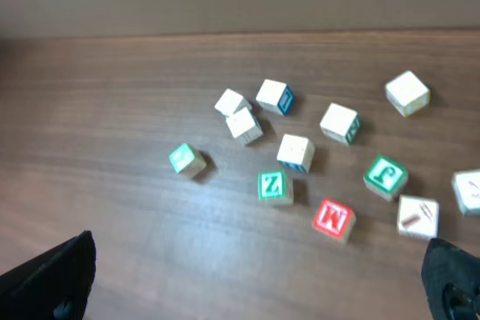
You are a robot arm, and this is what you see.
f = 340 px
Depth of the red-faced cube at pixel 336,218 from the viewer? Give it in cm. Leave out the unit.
32.1
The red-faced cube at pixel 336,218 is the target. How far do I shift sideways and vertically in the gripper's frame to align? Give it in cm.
right by 7.2, down by 13.8
